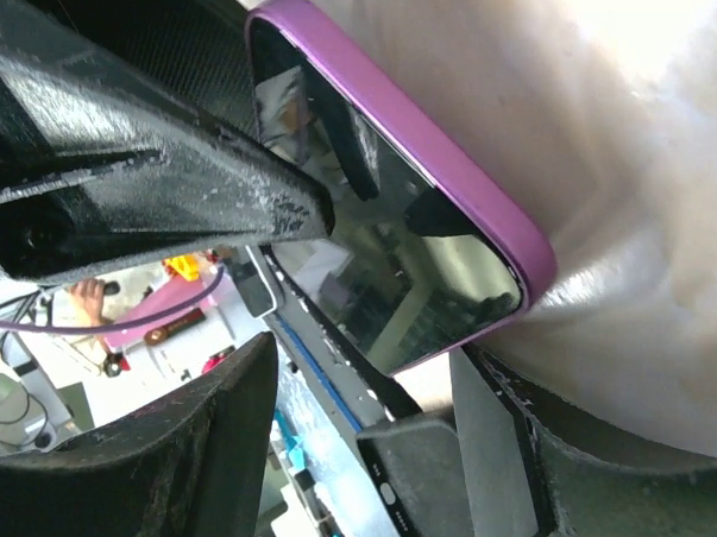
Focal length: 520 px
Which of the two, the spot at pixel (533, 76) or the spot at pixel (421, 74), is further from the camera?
the spot at pixel (421, 74)
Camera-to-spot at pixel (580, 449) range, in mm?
70 mm
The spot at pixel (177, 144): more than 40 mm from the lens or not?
yes
